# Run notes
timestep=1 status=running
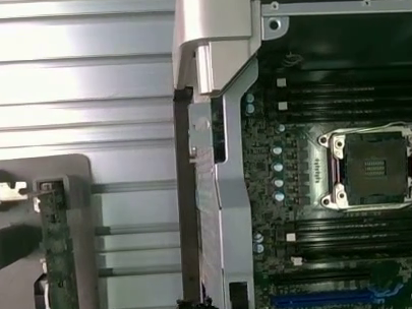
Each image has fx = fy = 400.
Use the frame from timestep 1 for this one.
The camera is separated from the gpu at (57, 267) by 30 centimeters.
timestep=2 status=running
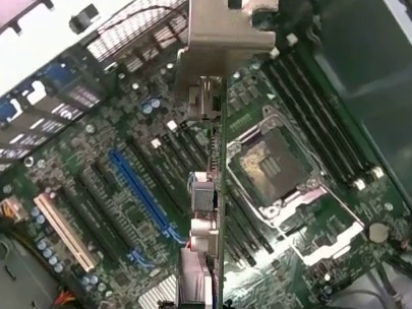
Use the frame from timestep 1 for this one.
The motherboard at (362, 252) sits 37 centimeters from the camera.
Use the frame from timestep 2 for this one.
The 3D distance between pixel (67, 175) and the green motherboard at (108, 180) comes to 4 centimeters.
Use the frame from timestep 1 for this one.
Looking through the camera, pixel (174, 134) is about 38 centimeters away.
